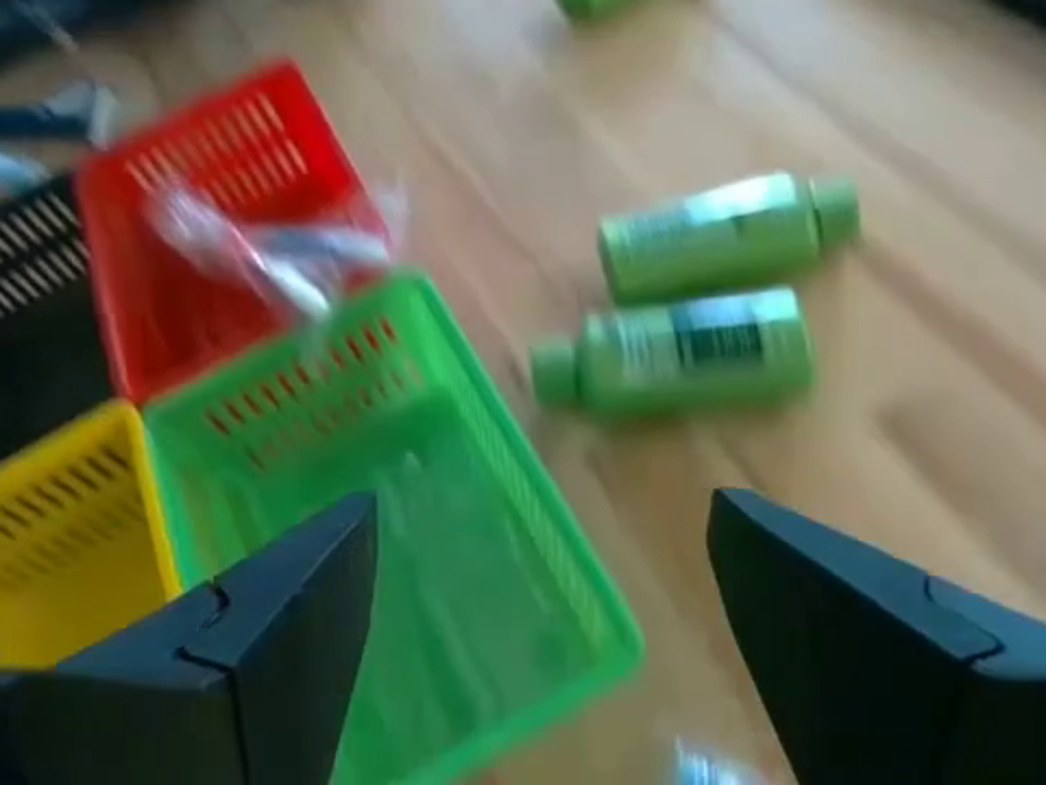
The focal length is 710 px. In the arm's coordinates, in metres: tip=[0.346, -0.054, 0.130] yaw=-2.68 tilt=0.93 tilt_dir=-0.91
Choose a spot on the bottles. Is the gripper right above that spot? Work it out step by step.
Bottles: at (704, 317)
Spot straight below the gripper: (617, 631)
Error right in the image ≈ 0.038 m
Error up in the image ≈ 0.113 m
Image right, in the arm's axes = (cos(yaw), sin(yaw)) = (cos(-2.68), sin(-2.68)) = (-0.895, -0.445)
Image up, in the arm's axes = (-sin(yaw), cos(yaw)) = (0.445, -0.895)
Move = error right * image right + error up * image up = 0.038 * (-0.895, -0.445) + 0.113 * (0.445, -0.895) = (0.016, -0.118) m
New position = tip + move = (0.346, -0.054) + (0.016, -0.118) = (0.362, -0.172) m
Length of the move = sqrt(0.016^2 + (-0.118)^2) = 0.119 m
Lined up (within 0.02 m)? 0.119 >= 0.02, so no
